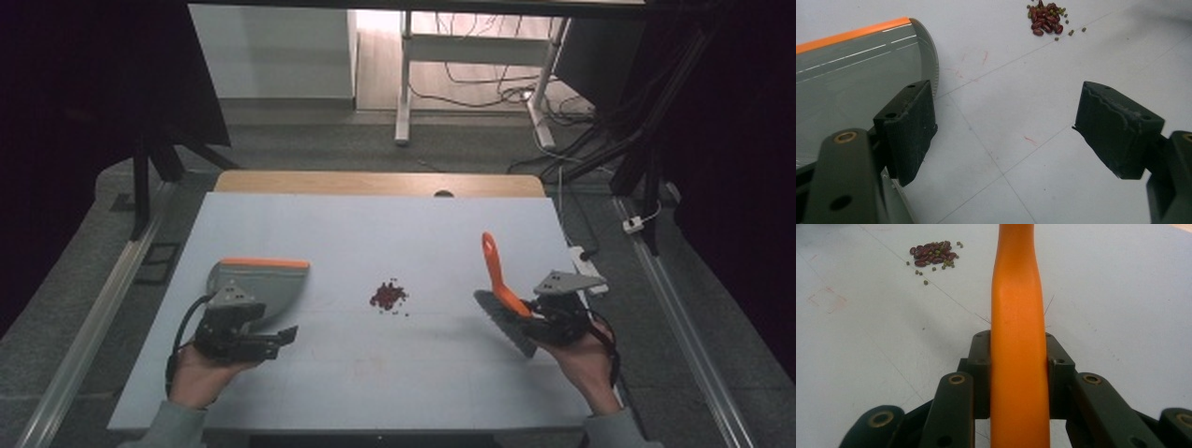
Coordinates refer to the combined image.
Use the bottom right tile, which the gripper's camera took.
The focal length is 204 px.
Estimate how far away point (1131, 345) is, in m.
0.197
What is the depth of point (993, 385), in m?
0.079
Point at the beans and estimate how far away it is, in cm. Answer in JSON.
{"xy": [933, 253], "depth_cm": 26.9}
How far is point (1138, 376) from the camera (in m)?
0.181
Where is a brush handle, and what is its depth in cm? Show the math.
Position in the image: (1019, 317)
Edge pixels: (991, 336), (1044, 336)
Size in the image = 1044 − 991 = 53 px
Physical size ≈ 2.3 cm
Depth = focal length × physical size / size in the image = 204 × 2.3 / 53 = 8.9 cm
